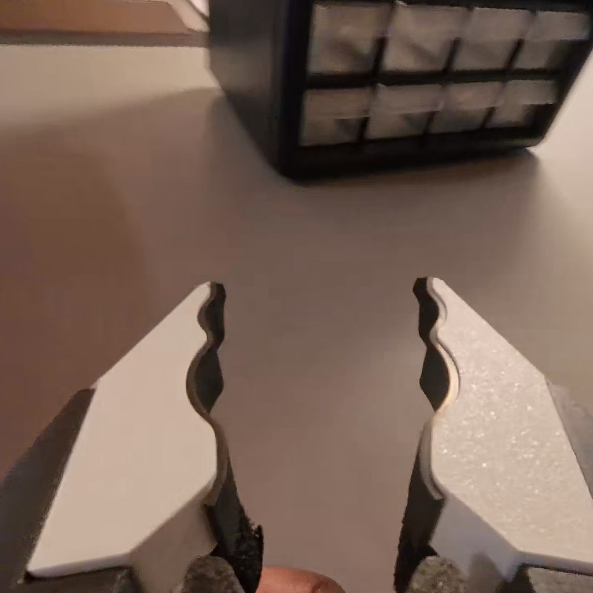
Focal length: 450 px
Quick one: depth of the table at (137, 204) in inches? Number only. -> 11.4
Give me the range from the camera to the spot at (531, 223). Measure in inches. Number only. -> 13.1
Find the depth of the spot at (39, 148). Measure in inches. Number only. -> 12.5
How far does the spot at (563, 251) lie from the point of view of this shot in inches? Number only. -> 12.3
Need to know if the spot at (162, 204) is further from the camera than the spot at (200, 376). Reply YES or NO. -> YES
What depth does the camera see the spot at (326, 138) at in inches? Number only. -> 12.7
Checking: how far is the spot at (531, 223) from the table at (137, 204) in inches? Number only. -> 11.0
